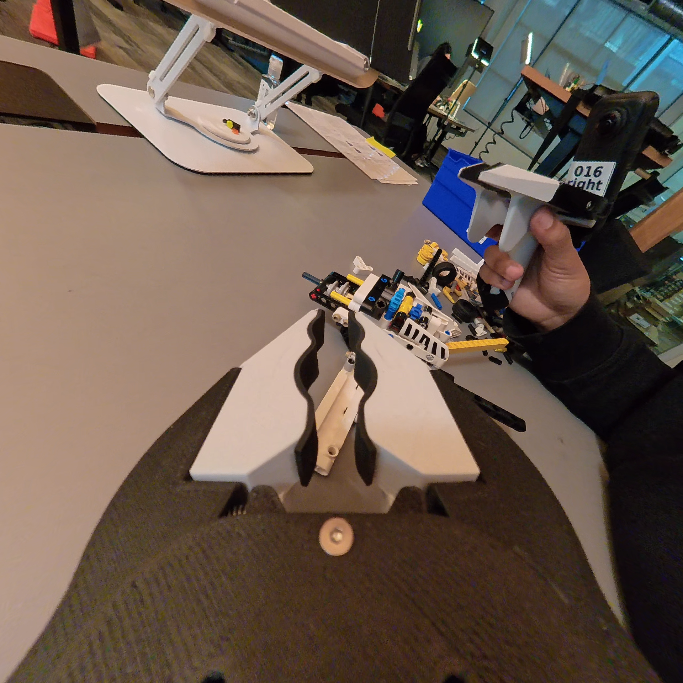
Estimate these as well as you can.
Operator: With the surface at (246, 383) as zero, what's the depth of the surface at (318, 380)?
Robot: 0.117 m
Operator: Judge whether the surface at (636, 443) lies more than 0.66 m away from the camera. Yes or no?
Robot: No
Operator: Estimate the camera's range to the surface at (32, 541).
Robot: 0.104 m
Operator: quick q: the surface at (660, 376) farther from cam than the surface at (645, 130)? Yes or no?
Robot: Yes
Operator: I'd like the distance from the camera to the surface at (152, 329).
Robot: 0.174 m
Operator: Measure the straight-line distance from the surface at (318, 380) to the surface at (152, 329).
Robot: 0.110 m
